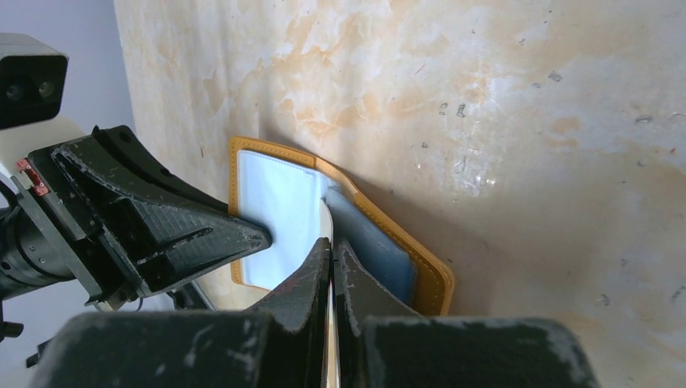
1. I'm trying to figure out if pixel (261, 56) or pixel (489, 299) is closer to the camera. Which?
Pixel (489, 299).
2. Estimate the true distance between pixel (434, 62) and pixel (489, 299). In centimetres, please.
8.3cm.
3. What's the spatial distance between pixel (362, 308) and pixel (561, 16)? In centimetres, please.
8.7cm.
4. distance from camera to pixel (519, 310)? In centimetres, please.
11.2cm.
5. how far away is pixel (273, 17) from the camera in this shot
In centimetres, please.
18.3cm.
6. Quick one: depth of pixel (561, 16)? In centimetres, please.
8.7cm.
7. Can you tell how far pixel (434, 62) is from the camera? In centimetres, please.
11.6cm.
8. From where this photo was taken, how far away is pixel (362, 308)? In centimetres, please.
7.7cm.
